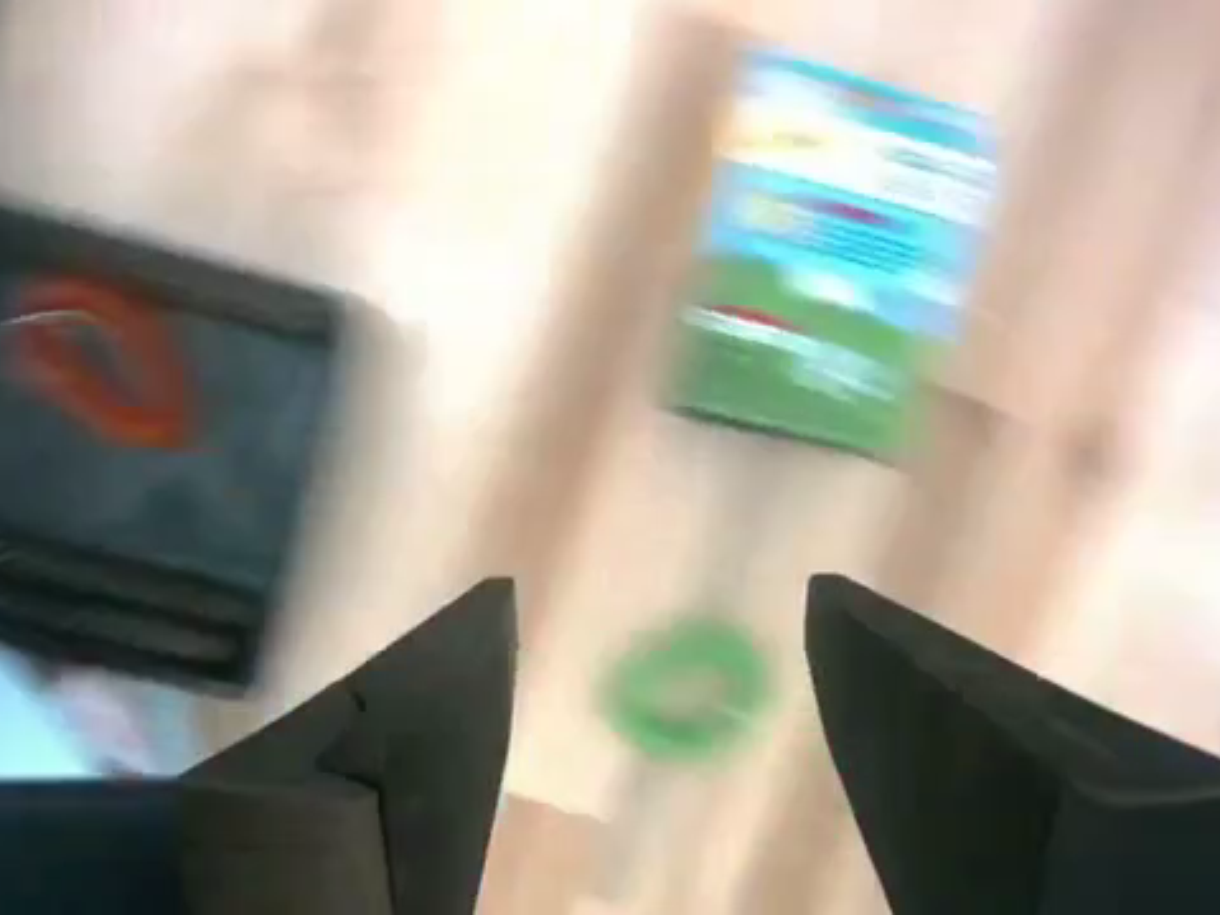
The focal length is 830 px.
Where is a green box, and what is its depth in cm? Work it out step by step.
Position in the image: (832, 257)
Edge pixels: (791, 435), (876, 82)
Apparent span = sqrt((876 - 791)^2 + (435 - 82)^2) = 363 px
Actual span: about 10.9 cm
Depth = focal length * actual span / apparent span = 830 * 10.9 / 363 = 24.9 cm
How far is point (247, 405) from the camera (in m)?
0.258
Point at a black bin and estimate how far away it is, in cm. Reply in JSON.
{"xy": [82, 486], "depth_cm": 25.6}
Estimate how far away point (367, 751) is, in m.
0.062
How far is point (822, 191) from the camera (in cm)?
24.3
